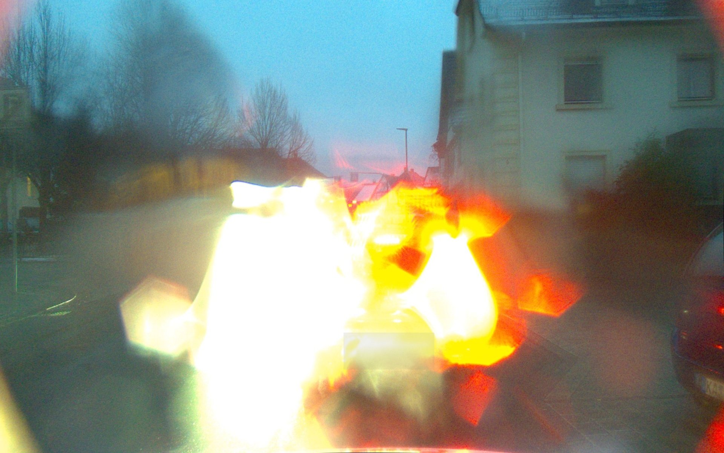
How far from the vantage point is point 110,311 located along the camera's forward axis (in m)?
10.4

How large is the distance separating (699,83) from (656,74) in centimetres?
134

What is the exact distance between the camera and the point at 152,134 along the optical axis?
92.7ft

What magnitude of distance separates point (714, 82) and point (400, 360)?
52.7 feet

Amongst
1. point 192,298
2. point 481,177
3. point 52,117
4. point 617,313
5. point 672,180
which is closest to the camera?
point 617,313

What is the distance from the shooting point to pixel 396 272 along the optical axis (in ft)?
17.2

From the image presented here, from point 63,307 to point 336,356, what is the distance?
791 cm

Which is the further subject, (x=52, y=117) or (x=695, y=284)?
(x=52, y=117)

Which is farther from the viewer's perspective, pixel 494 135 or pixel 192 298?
pixel 494 135

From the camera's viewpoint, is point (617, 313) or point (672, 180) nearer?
point (617, 313)

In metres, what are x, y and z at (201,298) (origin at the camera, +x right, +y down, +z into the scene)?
(-3.30, 1.42, 12.05)

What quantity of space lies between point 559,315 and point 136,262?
16.1 m

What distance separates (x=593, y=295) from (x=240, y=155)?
1053 inches

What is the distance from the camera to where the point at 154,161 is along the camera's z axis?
28146 millimetres

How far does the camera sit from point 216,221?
42.1 meters

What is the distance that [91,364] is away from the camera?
6794 millimetres

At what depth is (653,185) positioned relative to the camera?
14619 millimetres

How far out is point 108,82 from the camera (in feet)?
82.3

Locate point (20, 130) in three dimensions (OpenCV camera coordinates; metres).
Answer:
(-7.22, -1.84, 12.68)

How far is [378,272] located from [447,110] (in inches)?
1091

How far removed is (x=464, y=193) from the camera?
86.9 feet

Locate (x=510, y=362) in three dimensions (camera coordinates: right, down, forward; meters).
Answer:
(3.99, 3.74, 17.11)

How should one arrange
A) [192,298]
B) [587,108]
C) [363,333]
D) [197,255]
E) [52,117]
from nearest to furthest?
[363,333] < [192,298] < [52,117] < [587,108] < [197,255]
